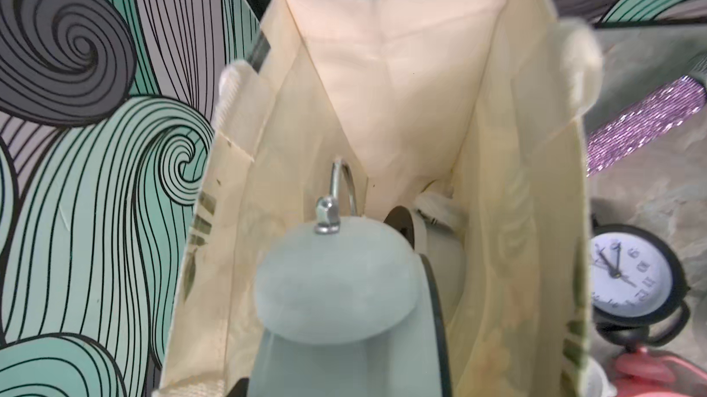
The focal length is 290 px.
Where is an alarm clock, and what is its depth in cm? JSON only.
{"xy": [639, 285], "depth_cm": 26.3}
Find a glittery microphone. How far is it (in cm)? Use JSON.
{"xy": [617, 135], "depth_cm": 29.0}
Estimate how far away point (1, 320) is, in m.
0.235
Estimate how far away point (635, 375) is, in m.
0.262
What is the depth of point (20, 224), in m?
0.236
